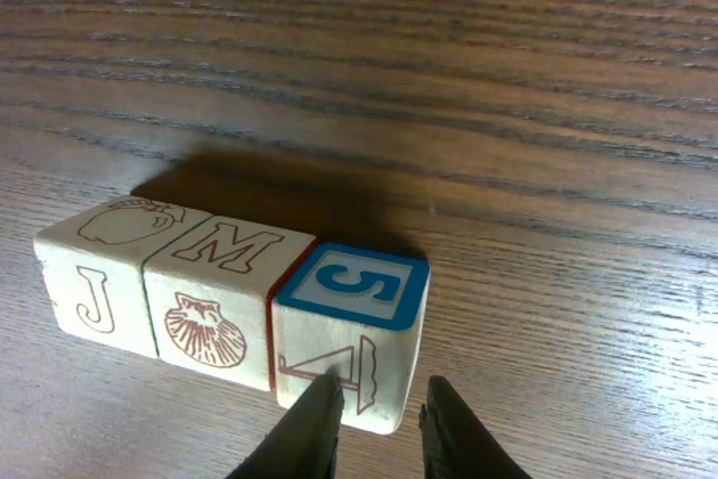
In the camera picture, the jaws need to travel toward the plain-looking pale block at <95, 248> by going up.
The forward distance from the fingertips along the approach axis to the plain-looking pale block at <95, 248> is 1.7 centimeters.
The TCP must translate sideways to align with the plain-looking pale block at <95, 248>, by 6.6 centimeters left.
